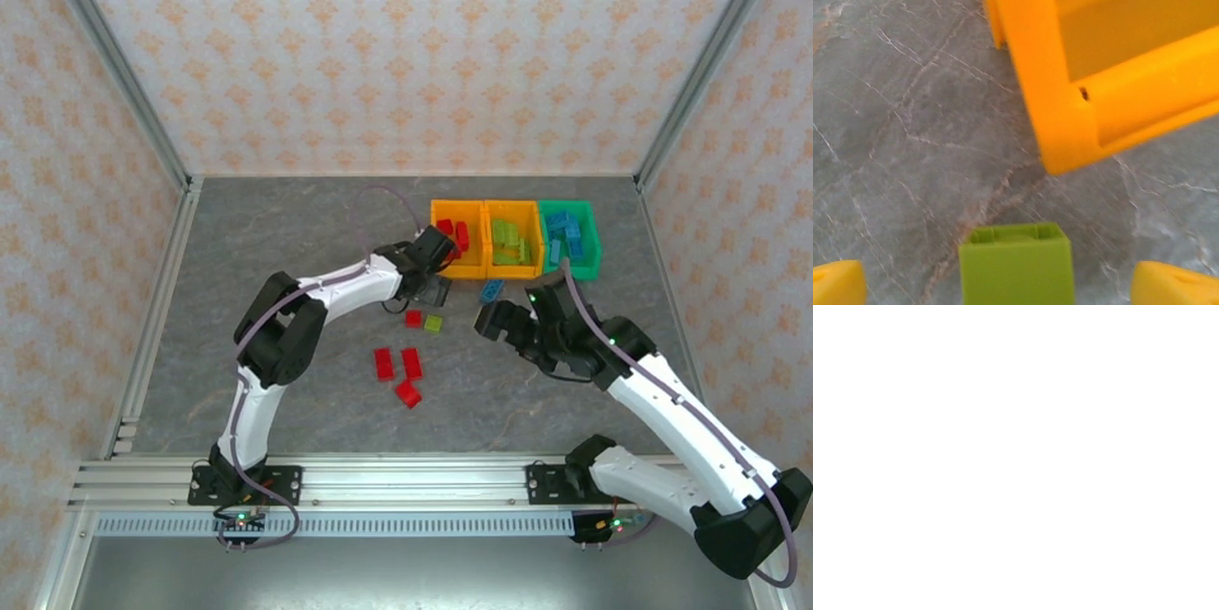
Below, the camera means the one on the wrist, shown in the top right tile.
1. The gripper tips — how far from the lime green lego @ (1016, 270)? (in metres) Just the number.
0.006
